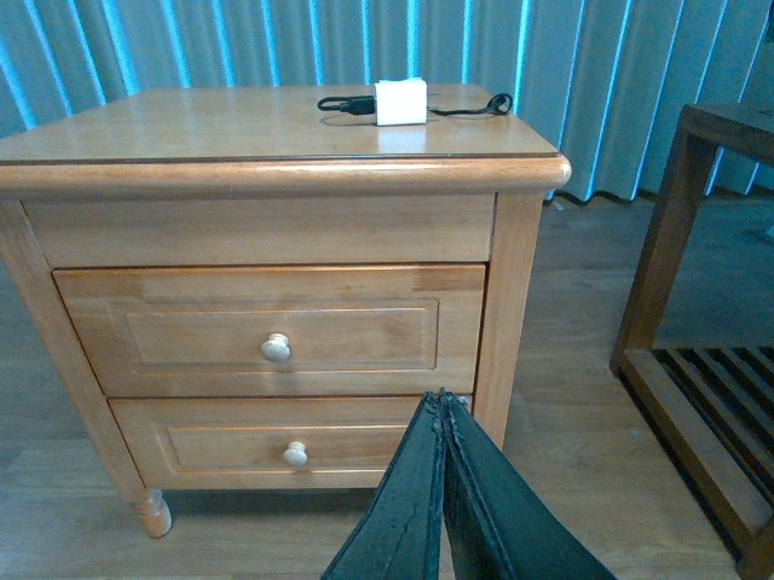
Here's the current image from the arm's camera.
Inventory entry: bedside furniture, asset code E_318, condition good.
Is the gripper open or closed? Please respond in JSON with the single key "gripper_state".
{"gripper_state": "closed"}
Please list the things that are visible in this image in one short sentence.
The image shows a wooden cabinet with round knobs, a white block with a black cable on top of it, a dark slatted piece of furniture, a curtain, a wood-look floor and the dark tips of a gripper.
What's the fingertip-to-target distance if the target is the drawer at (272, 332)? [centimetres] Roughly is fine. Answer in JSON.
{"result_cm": 36}
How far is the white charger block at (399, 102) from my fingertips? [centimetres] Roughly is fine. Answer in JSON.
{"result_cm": 39}
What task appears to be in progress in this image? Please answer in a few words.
Unclear; possibly approaching a wooden cabinet.
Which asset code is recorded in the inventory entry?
E_318
